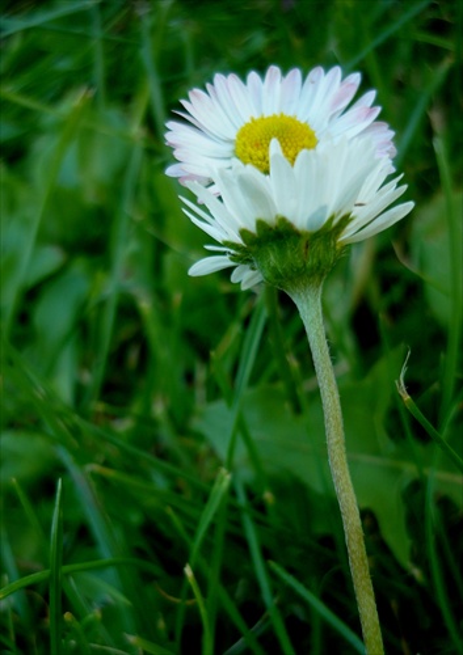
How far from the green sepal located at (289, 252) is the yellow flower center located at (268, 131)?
roughly 1.8 cm
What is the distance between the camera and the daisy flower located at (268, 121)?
13.6 cm or so.
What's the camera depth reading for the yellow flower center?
Somewhere near 13.5 cm.
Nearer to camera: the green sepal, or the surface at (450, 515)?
The nearer one is the green sepal.
